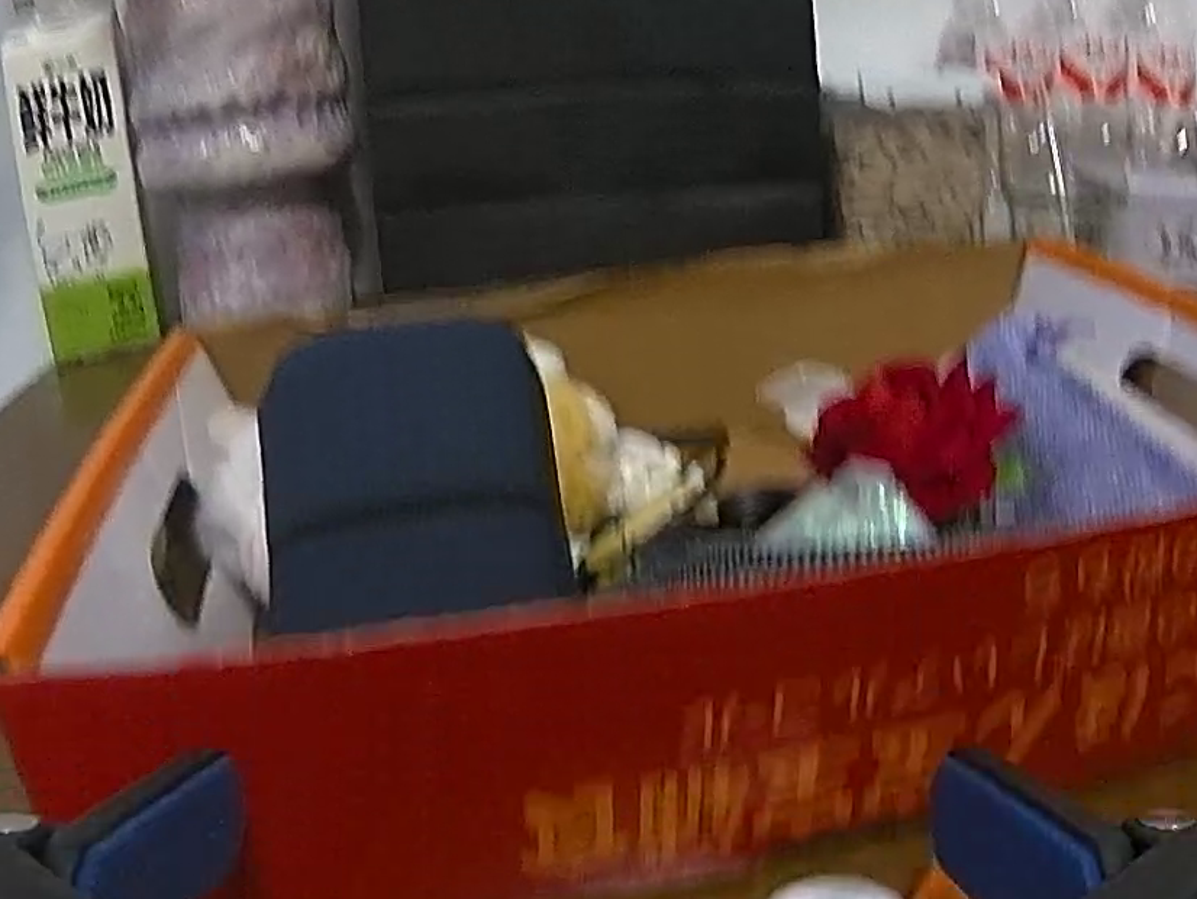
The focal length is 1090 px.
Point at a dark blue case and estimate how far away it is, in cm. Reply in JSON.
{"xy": [403, 476], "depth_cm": 24.7}
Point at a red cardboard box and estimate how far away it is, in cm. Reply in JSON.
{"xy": [744, 753], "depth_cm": 18.6}
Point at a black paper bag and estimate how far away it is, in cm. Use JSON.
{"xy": [584, 12], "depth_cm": 55.7}
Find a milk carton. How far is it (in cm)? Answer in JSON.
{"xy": [77, 171], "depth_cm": 58.1}
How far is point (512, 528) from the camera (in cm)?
24.0
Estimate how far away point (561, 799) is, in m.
0.184
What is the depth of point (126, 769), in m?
0.167
